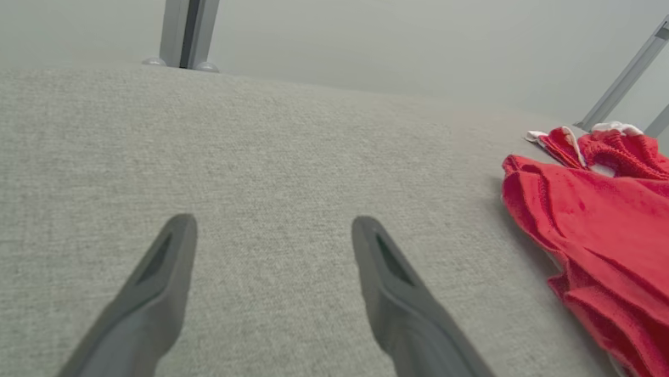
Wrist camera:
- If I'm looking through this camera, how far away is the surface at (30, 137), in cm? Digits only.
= 17.7
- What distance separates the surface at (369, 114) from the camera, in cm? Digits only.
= 33.7
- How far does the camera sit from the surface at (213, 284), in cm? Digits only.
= 14.8
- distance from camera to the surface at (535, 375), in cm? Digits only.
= 17.3
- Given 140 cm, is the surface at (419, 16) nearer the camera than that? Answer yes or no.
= Yes.
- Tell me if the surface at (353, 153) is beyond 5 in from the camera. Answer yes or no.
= Yes.
